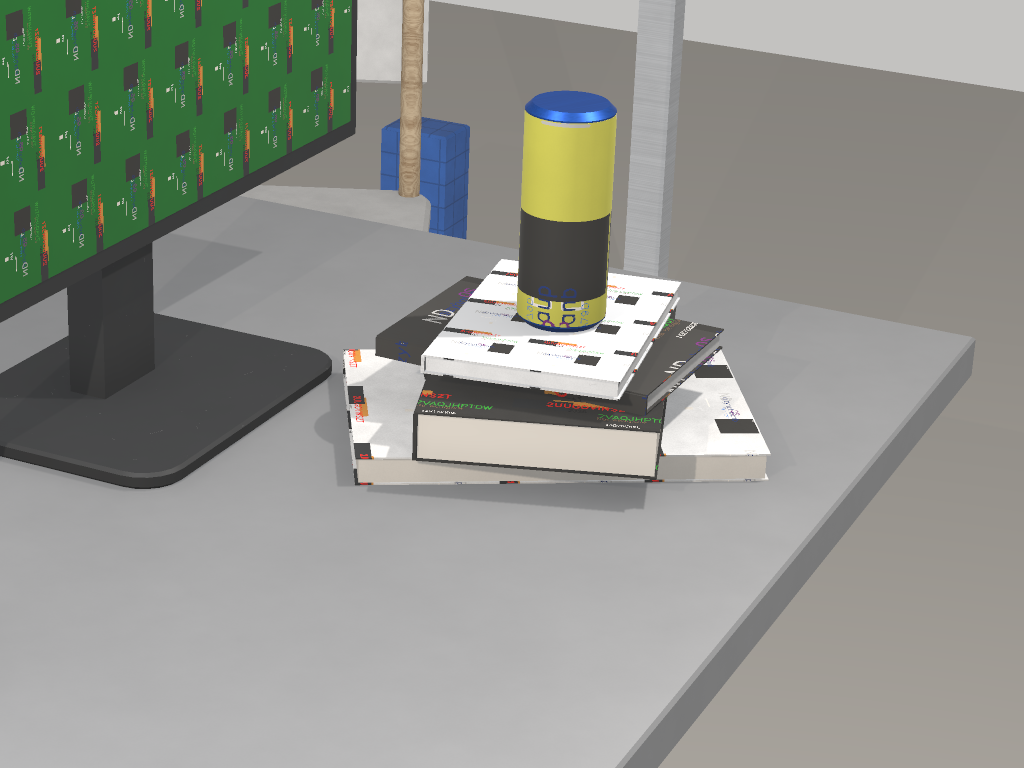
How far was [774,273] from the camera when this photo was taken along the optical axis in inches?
175.46

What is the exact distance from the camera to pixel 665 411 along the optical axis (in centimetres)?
151.1

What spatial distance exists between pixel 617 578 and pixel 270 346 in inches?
14.02

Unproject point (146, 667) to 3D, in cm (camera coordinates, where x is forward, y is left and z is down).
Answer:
(123.7, 18.0, 14.0)

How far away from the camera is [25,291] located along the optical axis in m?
1.40

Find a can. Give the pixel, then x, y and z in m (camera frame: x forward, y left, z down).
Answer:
[566, 210], at (1.443, -0.031, -0.100)

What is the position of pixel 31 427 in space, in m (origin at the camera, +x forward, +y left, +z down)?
(1.472, 0.281, 0.025)

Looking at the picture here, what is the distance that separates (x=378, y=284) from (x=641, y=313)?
0.29m

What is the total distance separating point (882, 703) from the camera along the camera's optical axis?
306.5cm

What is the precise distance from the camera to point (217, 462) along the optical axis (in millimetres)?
1461

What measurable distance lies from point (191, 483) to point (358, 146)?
3.66 meters

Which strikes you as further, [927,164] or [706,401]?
[927,164]

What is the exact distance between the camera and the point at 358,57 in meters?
3.27

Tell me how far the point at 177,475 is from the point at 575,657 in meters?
0.29

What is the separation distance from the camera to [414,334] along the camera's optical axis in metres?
1.50

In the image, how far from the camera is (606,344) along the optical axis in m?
1.46

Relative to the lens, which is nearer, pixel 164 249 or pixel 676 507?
pixel 676 507

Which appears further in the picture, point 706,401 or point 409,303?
point 409,303
